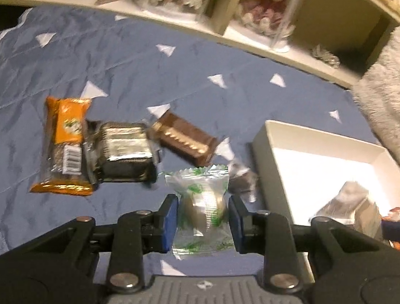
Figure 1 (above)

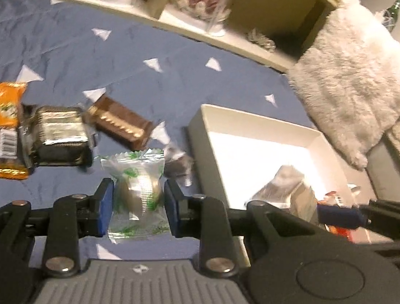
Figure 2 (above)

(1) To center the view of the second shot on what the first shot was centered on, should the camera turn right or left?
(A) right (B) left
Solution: (B)
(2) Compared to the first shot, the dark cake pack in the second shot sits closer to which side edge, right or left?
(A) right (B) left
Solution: (B)
